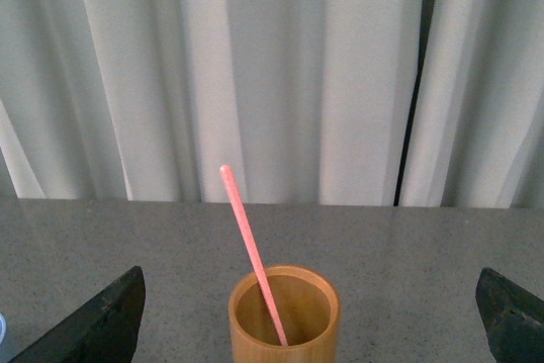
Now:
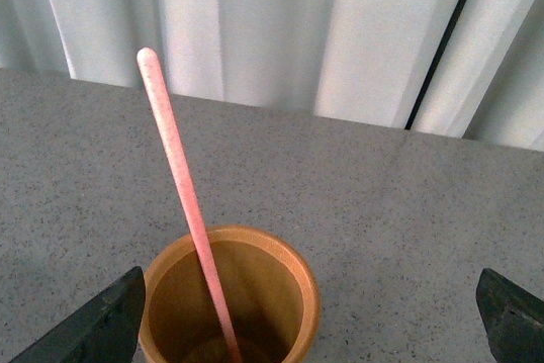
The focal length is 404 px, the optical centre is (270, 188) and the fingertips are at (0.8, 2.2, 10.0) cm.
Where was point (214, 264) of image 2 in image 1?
[270, 291]
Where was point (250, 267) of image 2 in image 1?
[292, 294]
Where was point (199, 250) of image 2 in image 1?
[260, 280]
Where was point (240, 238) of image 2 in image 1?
[284, 272]
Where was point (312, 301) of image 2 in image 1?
[336, 302]
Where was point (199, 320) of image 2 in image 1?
[262, 336]
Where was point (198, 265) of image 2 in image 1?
[260, 293]
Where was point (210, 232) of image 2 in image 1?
[266, 269]
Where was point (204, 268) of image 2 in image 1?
[264, 293]
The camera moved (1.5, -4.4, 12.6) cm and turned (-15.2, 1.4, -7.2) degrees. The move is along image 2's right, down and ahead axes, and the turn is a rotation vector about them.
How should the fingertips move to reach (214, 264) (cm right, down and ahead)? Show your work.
Same point in image 1: (270, 291)
Lens distortion: small
Without the rotation = (270, 291) rotated by (15.2, -1.4, 7.2) degrees = (254, 181)
Disparity in y = 181 - 264 = -83 px
Pixels from centre = 181 - 188 = -7 px
Depth = (focal length * move down - pixels from centre * move ahead) / disparity = (404 * (-4.4) - (-7) * 12.6) / (-83) = (-1777.6 - (-88.2)) / (-83) = -1689.4 / (-83) = 20.4 cm
Right of the camera = (x - centre x) * depth / focal length = (214 - 270) * 20.4 / 404 = -2.8 cm
Down from the camera = (y - centre y) * depth / focal length = (264 - 188) * 20.4 / 404 = 3.8 cm
From the fingertips = (right, down, depth) - fingertips = (-2.8, 3.8, 20.4) - (0.8, 2.2, 10.0) = (-3.6, 1.6, 10.4) cm
Between the fingers? no
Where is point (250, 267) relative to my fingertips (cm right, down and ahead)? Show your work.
Same point in image 1: (292, 294)
Lens distortion: small
Without the rotation = (292, 294) rotated by (15.2, -1.4, 7.2) degrees = (275, 186)
Disparity in y = 186 - 267 = -81 px
Pixels from centre = 186 - 188 = -2 px
Depth = (focal length * move down - pixels from centre * move ahead) / disparity = (404 * (-4.4) - (-2) * 12.6) / (-81) = (-1777.6 - (-25.2)) / (-81) = -1752.4 / (-81) = 21.6 cm
Right of the camera = (x - centre x) * depth / focal length = (250 - 270) * 21.6 / 404 = -1.1 cm
Down from the camera = (y - centre y) * depth / focal length = (267 - 188) * 21.6 / 404 = 4.2 cm
From the fingertips = (right, down, depth) - fingertips = (-1.1, 4.2, 21.6) - (0.8, 2.2, 10.0) = (-1.9, 2.0, 11.6) cm
Between the fingers? no
